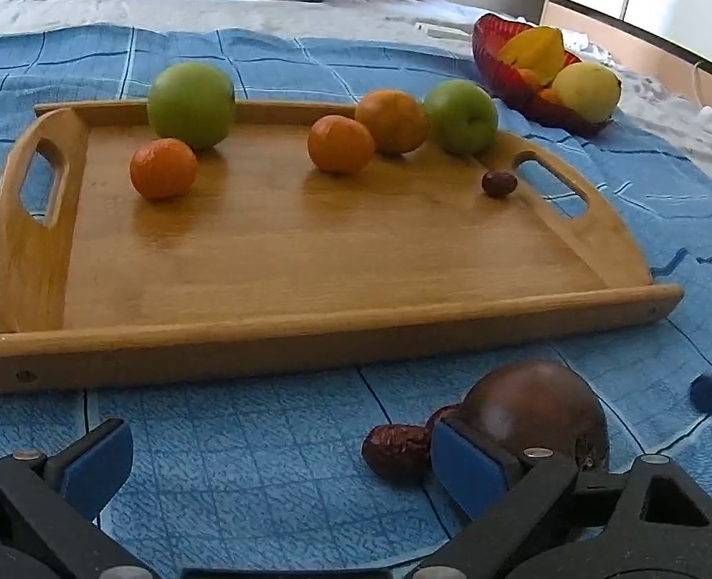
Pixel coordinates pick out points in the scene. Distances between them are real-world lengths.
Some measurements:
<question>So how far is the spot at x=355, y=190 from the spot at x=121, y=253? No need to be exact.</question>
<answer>15 cm</answer>
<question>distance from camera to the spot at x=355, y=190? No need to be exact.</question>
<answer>32 cm</answer>
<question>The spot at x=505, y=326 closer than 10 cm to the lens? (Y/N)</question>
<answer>N</answer>
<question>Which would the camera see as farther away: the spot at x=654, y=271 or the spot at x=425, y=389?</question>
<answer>the spot at x=654, y=271</answer>
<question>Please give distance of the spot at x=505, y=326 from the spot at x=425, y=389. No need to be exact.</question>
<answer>5 cm</answer>
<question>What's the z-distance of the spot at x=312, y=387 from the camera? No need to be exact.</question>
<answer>20 cm</answer>
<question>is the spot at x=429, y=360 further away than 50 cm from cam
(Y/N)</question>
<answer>N</answer>
